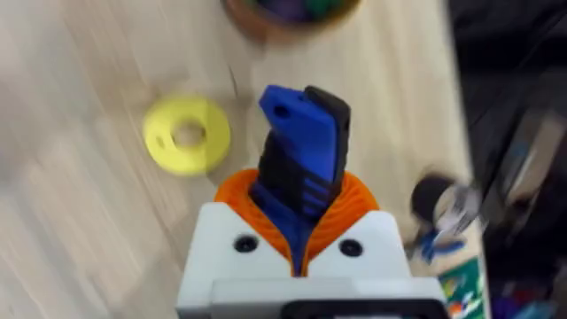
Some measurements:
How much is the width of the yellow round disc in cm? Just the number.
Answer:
8.9
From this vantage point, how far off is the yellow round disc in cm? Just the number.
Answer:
35.7
